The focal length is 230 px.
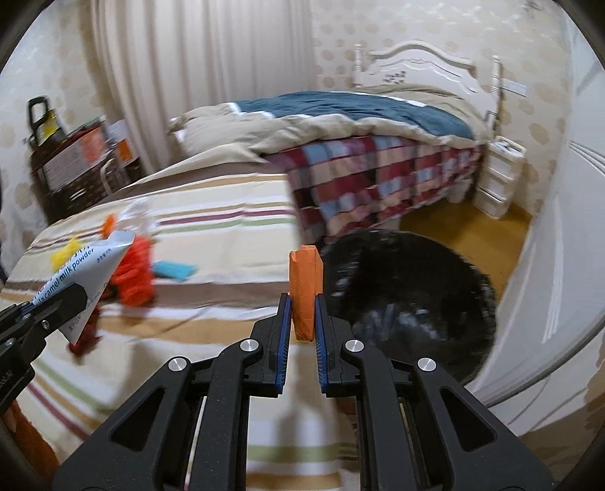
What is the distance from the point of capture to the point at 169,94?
1.409m

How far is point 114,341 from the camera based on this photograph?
0.508ft

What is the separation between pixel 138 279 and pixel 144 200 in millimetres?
132

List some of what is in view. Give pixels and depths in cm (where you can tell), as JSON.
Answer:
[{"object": "black bin", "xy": [408, 298], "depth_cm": 37.8}, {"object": "white door", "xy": [559, 264]}, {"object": "orange wrapper", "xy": [305, 286], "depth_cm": 12.0}, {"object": "plaid skirt", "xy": [378, 174], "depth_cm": 74.2}]

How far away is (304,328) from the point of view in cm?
11.3

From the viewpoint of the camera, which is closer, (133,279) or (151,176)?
(133,279)

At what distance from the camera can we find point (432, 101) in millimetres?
1259

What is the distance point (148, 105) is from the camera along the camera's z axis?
135.0 centimetres

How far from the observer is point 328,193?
656mm

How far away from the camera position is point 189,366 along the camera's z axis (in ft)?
0.210

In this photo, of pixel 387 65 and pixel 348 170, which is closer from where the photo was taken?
pixel 348 170

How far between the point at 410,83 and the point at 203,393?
2371 mm

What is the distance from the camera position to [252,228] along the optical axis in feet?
0.902

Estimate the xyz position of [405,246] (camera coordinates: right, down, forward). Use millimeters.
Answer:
(171, 5, 364)

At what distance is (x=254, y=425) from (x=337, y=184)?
0.629 m

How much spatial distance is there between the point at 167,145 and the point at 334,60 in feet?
6.653

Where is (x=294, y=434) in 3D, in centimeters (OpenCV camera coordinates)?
(-0.5, 12.1, 11.1)

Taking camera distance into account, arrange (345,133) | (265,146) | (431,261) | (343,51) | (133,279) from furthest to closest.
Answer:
(343,51) → (345,133) → (265,146) → (431,261) → (133,279)
